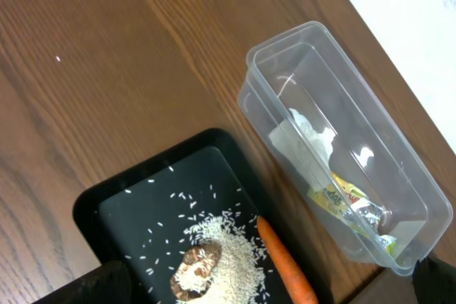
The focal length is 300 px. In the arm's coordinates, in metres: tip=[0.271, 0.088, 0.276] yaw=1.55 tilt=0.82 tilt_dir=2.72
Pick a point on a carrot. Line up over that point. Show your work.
Carrot: pixel (301, 291)
Where the gripper would land: (174, 259)
Error right in the image ≈ 0.149 m
Error up in the image ≈ -0.037 m
Image right, in the arm's axes = (cos(yaw), sin(yaw)) = (cos(1.55), sin(1.55)) = (0.021, 1.000)
Image up, in the arm's axes = (-sin(yaw), cos(yaw)) = (-1.000, 0.021)
Move = error right · image right + error up · image up = 0.149 · (0.021, 1.000) + (-0.037) · (-1.000, 0.021) = (0.040, 0.148) m
New position = tip + move = (0.271, 0.088) + (0.040, 0.148) = (0.311, 0.236) m
Distance to move = √(0.040² + 0.148²) = 0.153 m
Lined up before moving (within 0.02 m)? 0.153 ≥ 0.02, so no
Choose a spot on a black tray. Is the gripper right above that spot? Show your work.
Black tray: pixel (114, 213)
Where the gripper would land: (174, 259)
Error right in the image ≈ -0.069 m
Error up in the image ≈ 0.049 m
Image right, in the arm's axes = (cos(yaw), sin(yaw)) = (cos(1.55), sin(1.55)) = (0.021, 1.000)
Image up, in the arm's axes = (-sin(yaw), cos(yaw)) = (-1.000, 0.021)
Move = error right · image right + error up · image up = -0.069 · (0.021, 1.000) + 0.049 · (-1.000, 0.021) = (-0.050, -0.068) m
New position = tip + move = (0.271, 0.088) + (-0.050, -0.068) = (0.221, 0.020) m
Distance to move = √((-0.050)² + (-0.068)²) = 0.084 m
Lined up (within 0.02 m)? 0.084 ≥ 0.02, so no
